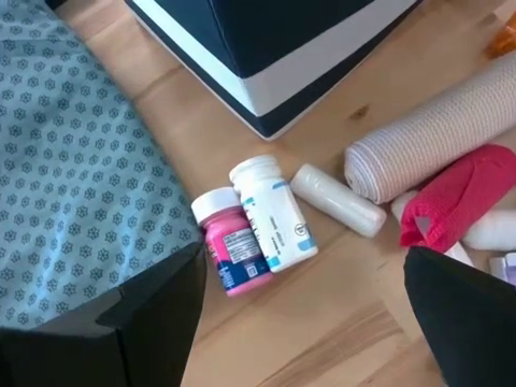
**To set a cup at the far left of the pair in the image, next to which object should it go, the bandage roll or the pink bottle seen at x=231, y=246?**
the pink bottle

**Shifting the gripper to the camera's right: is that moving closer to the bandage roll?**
yes

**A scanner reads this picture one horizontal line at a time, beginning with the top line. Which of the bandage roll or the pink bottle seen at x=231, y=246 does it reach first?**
the bandage roll

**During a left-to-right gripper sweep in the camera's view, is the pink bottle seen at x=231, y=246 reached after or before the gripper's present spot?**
before

